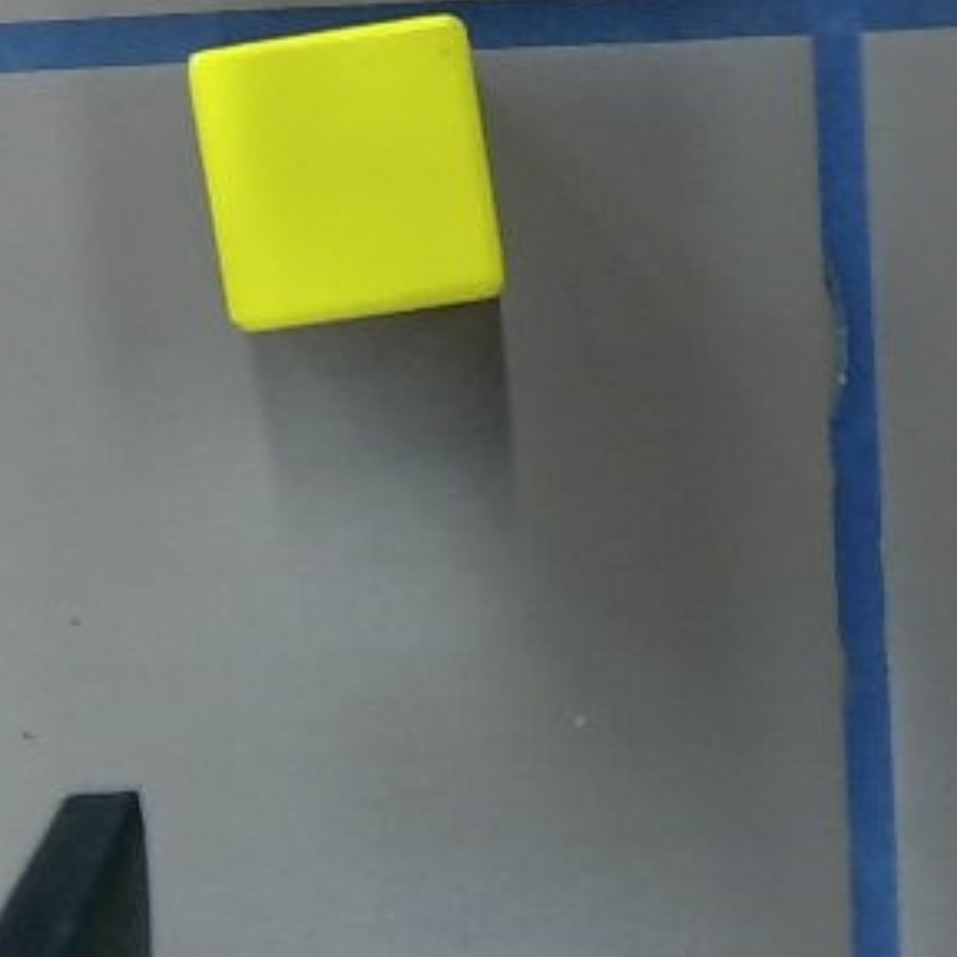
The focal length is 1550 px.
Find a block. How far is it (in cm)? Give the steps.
Location: (339, 137)
Edges: (324, 35), (369, 312)
Apparent size = √((369 − 324)² + (312 − 35)²) = 281 px
Real size ≈ 4.9 cm
Distance from the camera = focal length × real size ÷ apparent size = 1550 × 4.9 ÷ 281 = 27.0 cm
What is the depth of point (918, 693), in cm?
33.2
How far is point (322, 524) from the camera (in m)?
0.33
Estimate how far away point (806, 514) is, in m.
0.33
